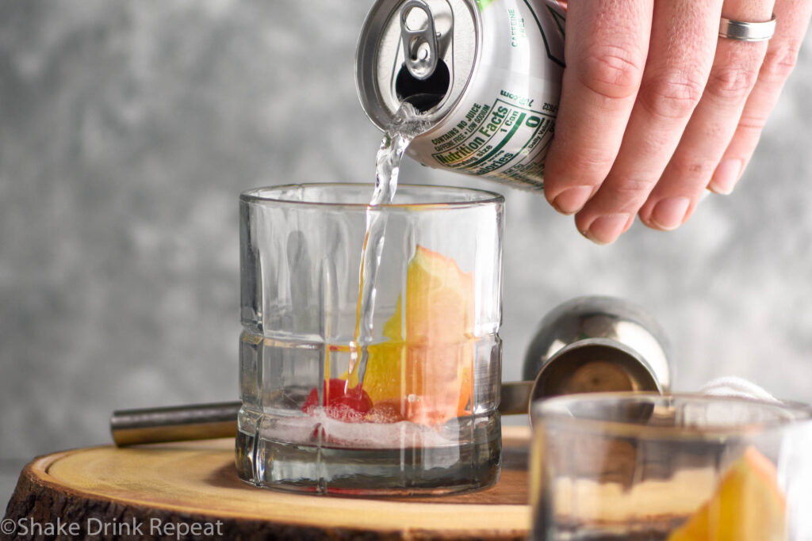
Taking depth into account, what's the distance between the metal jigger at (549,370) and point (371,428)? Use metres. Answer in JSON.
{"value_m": 0.107}

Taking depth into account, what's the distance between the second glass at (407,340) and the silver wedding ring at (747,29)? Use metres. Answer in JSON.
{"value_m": 0.172}

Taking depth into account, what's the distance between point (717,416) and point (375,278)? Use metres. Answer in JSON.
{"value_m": 0.124}

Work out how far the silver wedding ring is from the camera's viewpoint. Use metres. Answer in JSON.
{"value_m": 0.506}

